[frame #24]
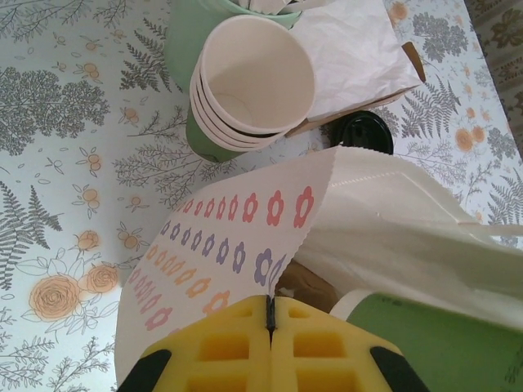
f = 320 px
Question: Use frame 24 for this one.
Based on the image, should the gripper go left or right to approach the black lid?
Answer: Right

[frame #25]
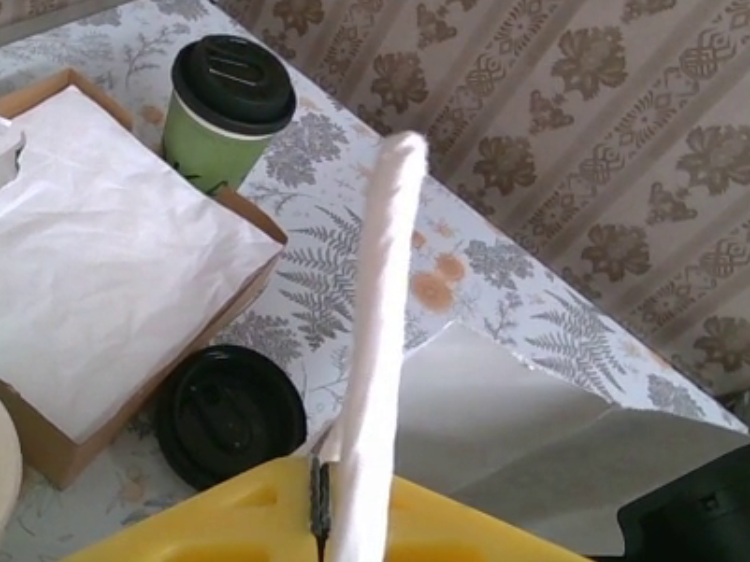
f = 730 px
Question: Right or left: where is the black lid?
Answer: Left

